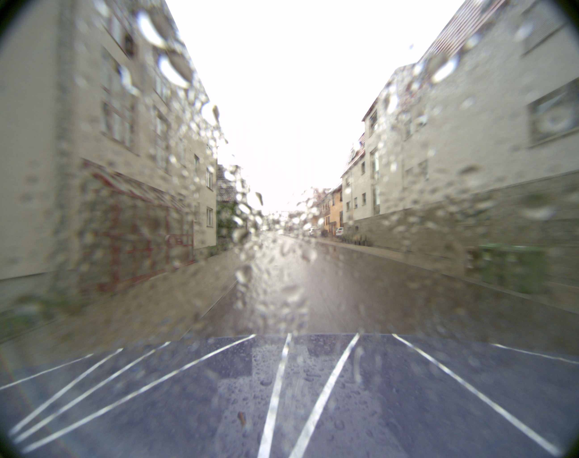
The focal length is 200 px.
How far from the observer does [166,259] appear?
6609mm

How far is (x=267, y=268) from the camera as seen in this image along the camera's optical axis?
8.93 meters

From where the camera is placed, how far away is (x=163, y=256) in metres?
6.49

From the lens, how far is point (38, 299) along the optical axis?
386cm

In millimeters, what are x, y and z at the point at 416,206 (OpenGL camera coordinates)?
(6902, 1333, -11196)

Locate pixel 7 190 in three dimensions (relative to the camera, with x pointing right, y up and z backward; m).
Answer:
(-4.71, 0.68, -3.38)

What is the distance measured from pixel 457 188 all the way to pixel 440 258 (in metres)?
3.20

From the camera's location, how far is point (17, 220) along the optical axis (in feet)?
11.5

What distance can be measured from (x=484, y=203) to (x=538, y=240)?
200 cm

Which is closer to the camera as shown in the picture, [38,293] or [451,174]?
[38,293]

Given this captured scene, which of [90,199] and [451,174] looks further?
[451,174]

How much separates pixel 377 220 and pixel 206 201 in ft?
41.8

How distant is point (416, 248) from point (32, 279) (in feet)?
45.5

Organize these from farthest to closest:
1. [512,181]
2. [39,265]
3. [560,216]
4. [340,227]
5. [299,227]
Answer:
[299,227], [340,227], [512,181], [560,216], [39,265]

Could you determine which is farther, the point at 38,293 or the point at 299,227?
the point at 299,227

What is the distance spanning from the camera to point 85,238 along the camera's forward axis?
435cm

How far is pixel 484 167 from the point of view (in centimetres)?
734

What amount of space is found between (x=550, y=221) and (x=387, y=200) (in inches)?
352

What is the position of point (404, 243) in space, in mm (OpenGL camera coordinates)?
(6829, -740, -12156)

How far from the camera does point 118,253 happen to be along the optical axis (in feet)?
15.0

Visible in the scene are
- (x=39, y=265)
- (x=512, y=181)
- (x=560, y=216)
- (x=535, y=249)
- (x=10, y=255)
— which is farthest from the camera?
(x=512, y=181)

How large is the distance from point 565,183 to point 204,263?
1228 centimetres

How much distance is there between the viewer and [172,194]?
8.49 m
